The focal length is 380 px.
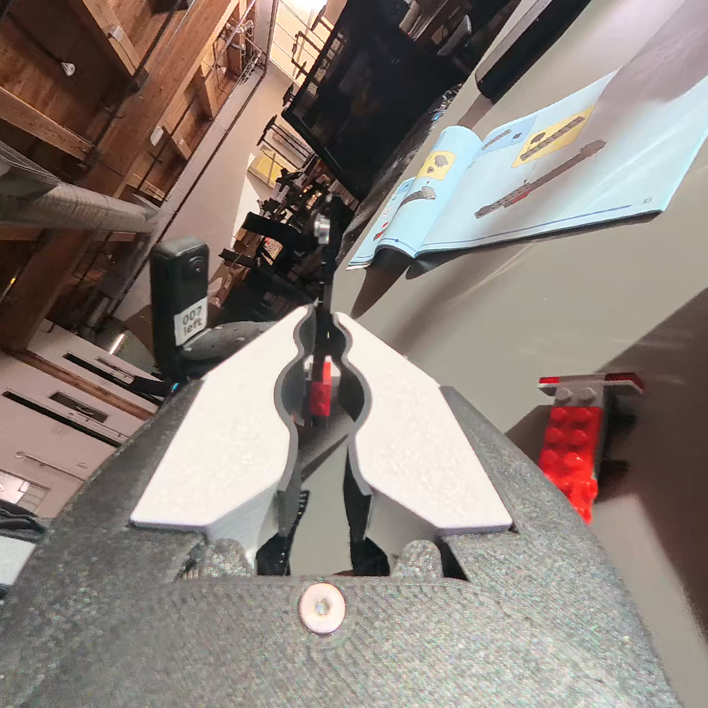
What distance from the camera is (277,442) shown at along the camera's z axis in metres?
0.08

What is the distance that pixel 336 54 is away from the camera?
119.2cm

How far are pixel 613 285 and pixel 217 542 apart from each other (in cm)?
17.9

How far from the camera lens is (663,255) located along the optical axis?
0.520ft

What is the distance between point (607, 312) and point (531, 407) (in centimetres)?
4.9

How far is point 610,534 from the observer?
12.3 cm

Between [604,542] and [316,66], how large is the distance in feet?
5.01

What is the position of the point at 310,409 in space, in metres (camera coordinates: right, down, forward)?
(-0.020, 0.024, 0.163)

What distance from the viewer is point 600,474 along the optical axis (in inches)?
5.26

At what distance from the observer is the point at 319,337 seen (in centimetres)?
14.5

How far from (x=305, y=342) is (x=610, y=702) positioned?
10.0 centimetres

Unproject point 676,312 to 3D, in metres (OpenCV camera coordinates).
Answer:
(0.111, -0.015, 0.143)

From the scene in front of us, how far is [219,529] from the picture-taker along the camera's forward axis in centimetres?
6.3

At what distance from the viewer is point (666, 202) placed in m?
0.17

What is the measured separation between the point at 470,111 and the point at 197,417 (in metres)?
0.49

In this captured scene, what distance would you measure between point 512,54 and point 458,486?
45.6 cm

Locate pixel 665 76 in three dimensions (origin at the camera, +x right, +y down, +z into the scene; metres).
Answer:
(0.161, -0.145, 0.212)

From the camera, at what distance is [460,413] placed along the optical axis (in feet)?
0.30
